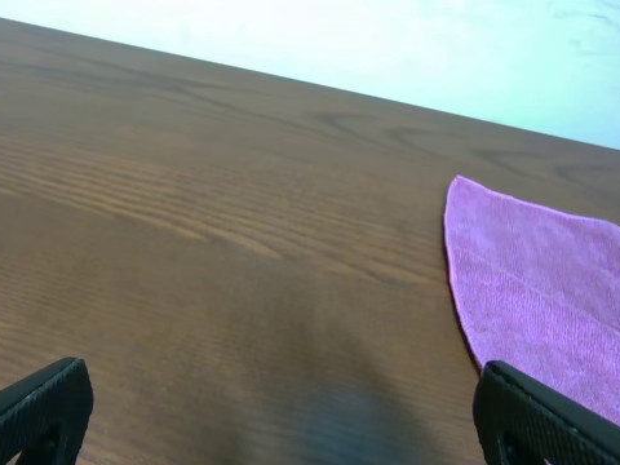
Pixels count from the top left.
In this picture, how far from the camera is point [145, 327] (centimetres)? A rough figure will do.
~26 cm
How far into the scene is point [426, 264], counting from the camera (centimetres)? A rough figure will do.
~35 cm
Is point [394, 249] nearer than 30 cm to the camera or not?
Nope
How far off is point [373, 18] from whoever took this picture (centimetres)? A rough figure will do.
~55 cm
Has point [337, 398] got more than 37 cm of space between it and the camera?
Nope
